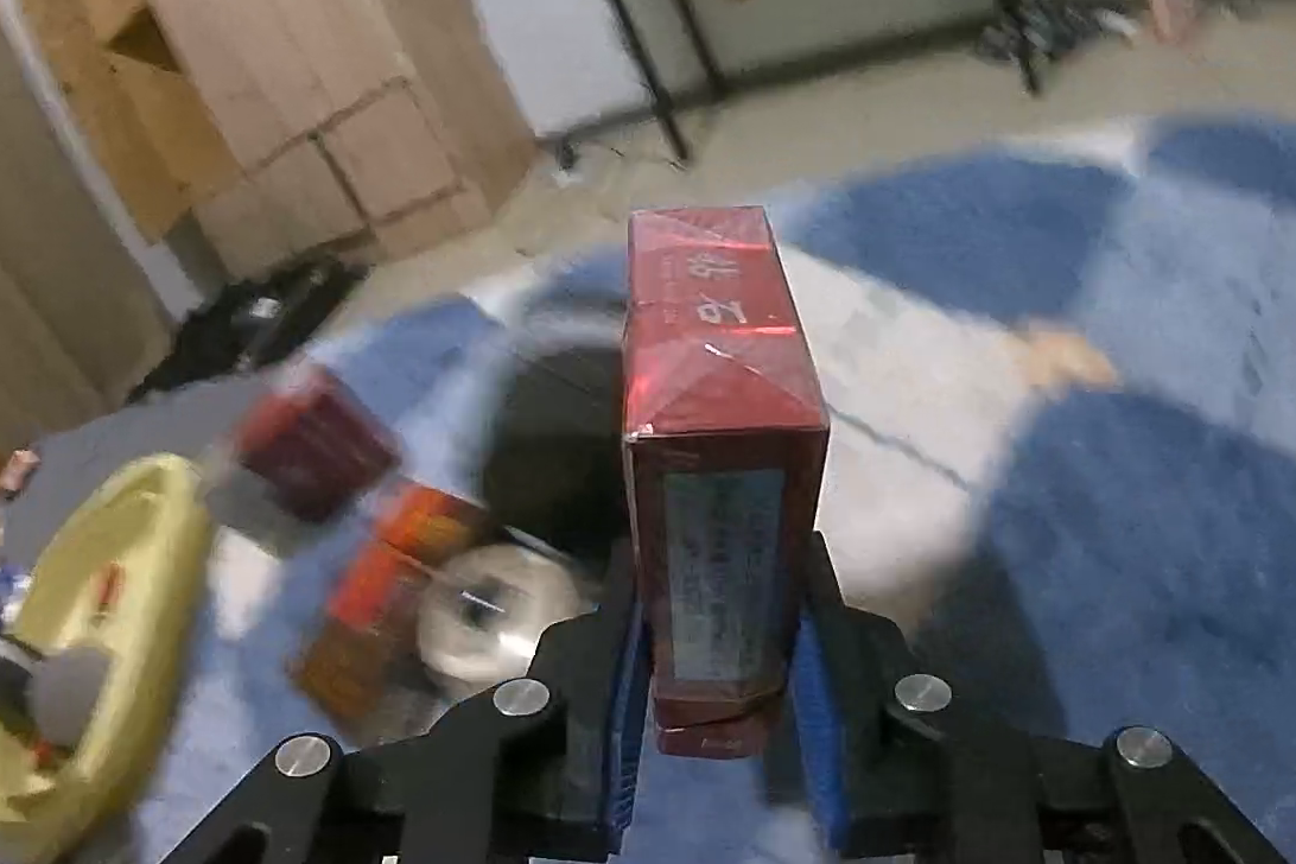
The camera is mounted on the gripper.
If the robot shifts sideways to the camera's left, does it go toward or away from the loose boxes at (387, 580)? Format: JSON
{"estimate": "toward"}
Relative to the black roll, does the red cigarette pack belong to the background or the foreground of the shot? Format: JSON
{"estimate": "the foreground"}
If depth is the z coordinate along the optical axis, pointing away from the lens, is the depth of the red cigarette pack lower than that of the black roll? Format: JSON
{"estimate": "yes"}
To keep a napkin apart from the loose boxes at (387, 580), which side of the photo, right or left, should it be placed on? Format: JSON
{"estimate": "right"}
